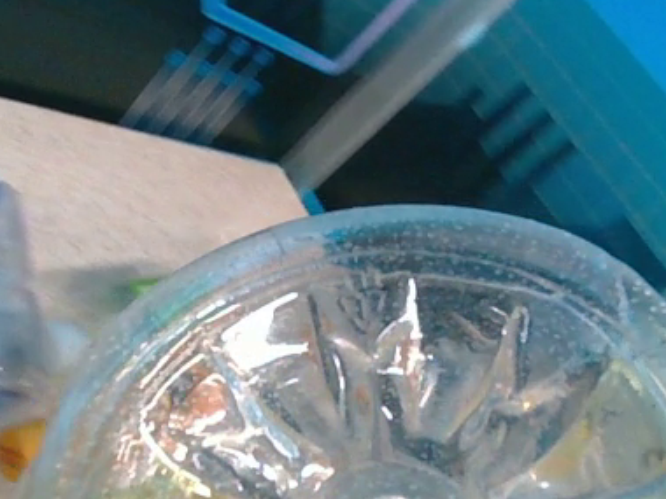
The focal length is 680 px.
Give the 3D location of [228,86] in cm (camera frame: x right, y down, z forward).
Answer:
(-11.1, -17.5, 75.0)

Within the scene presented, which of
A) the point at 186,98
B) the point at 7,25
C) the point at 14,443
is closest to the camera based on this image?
the point at 14,443

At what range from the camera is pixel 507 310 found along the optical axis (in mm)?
79

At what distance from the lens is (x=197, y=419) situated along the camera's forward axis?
2.98 inches

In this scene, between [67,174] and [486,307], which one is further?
[67,174]

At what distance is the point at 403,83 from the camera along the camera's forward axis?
85.8 centimetres

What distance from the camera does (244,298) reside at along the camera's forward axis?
0.080 metres

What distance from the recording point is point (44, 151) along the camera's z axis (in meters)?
0.590

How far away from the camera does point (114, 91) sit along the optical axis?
0.672 meters

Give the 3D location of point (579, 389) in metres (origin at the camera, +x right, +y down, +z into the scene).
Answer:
(0.028, 0.016, 0.074)

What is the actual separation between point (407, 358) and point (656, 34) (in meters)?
0.753

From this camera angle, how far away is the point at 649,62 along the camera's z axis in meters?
0.711

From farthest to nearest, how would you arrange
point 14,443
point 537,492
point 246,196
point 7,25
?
point 246,196, point 7,25, point 14,443, point 537,492

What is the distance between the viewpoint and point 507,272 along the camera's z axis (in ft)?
0.268

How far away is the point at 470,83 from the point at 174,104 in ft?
1.148

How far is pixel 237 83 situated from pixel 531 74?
1.101 feet

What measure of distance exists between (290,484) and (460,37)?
2.682ft

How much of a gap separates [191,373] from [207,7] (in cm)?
62.3

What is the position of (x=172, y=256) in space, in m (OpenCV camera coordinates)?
(-0.142, 0.007, 0.620)

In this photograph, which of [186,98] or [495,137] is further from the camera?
[495,137]

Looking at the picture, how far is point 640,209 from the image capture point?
709 millimetres

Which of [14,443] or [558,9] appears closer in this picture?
[14,443]

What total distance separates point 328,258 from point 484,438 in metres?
0.028
